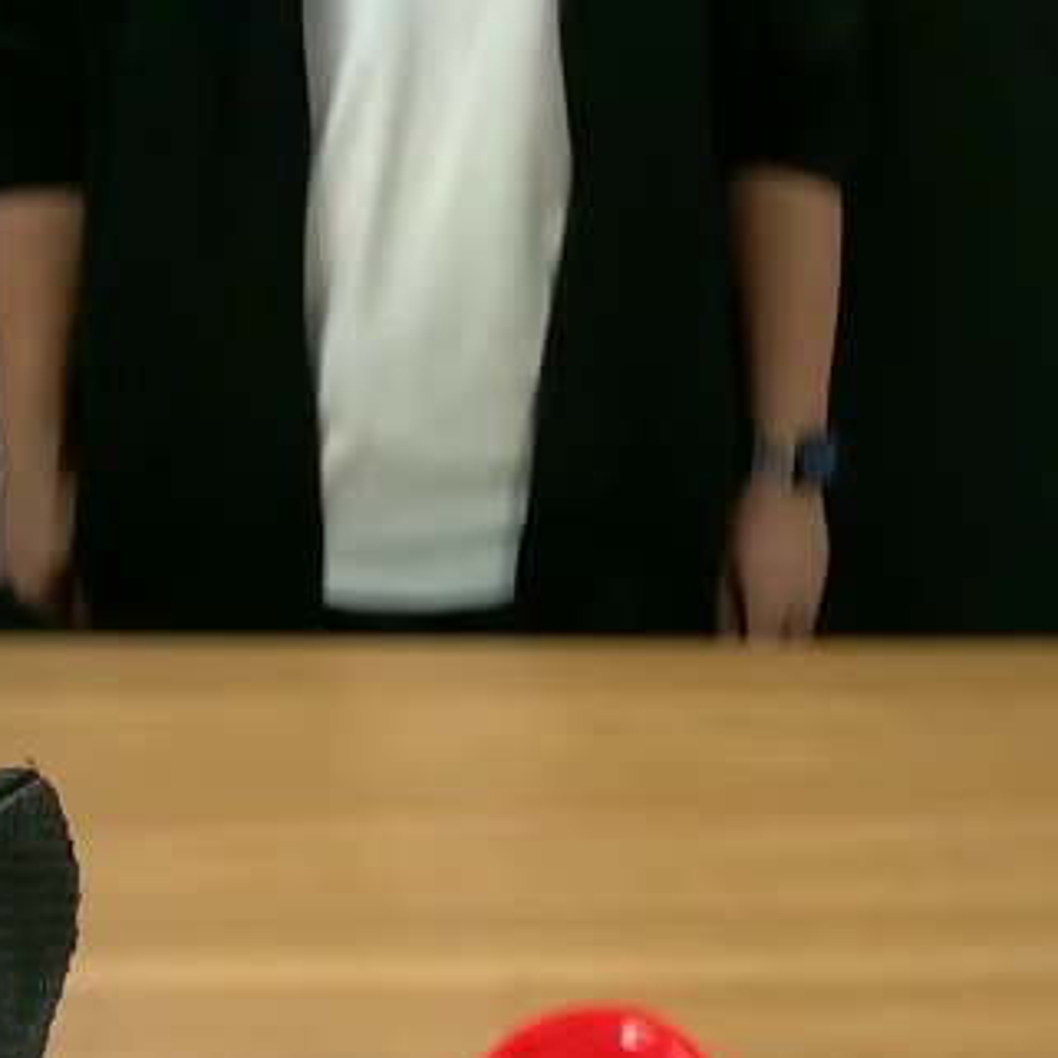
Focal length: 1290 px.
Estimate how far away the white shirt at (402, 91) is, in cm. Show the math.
True size ≈ 13.1 cm
Edge pixels: (311, 94), (561, 86)
Size in the image = √((561 − 311)² + (94 − 86)²) = 250 px
Distance = focal length × true size / size in the image = 1290 × 13.1 / 250 = 67.6 cm
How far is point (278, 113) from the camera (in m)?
0.674
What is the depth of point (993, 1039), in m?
0.450
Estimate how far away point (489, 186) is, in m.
0.693
